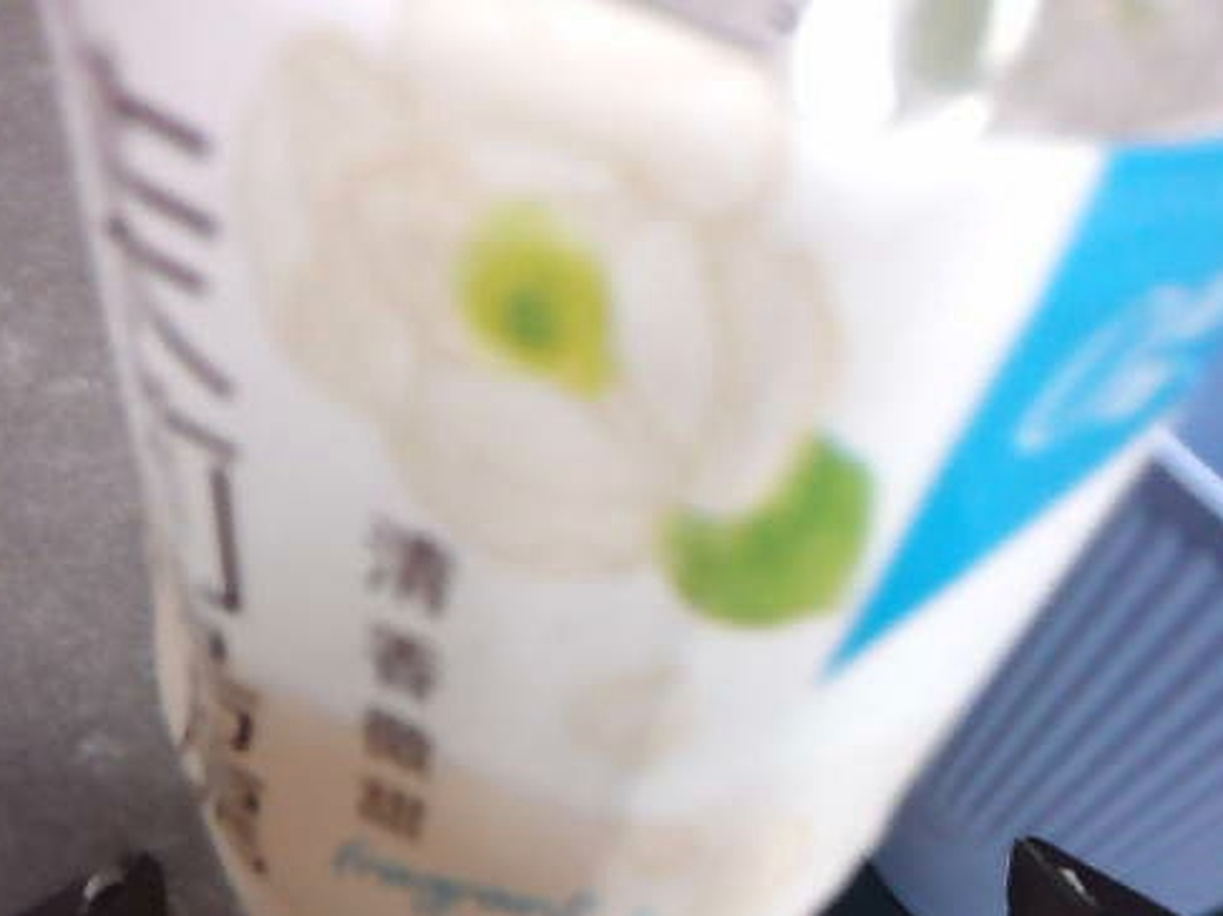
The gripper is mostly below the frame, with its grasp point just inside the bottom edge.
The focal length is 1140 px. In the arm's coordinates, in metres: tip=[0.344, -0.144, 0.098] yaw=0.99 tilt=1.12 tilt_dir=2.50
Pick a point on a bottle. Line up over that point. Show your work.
Bottle: at (524, 580)
Going straight down, the gripper lands at: (599, 880)
Gap right in the picture: about -0.013 m
Gap up in the picture: about -0.028 m, ignoring height (the point only appears above the landing spot because of the viewpoint)
Picture right, in the arm's axes = (cos(yaw), sin(yaw)) = (cos(0.99), sin(0.99)) = (0.549, 0.836)
Picture up, in the arm's axes = (-sin(yaw), cos(yaw)) = (-0.836, 0.549)
Move = gap right * picture right + gap up * picture up = -0.013 * (0.549, 0.836) + (-0.028) * (-0.836, 0.549) = (0.016, -0.026) m
Goal = tip + move = (0.344, -0.144) + (0.016, -0.026) = (0.360, -0.170) m
Distance to move = sqrt(0.016^2 + (-0.026)^2) = 0.031 m
Lined up to begin with (within 0.02 m)? 0.031 >= 0.02, so no
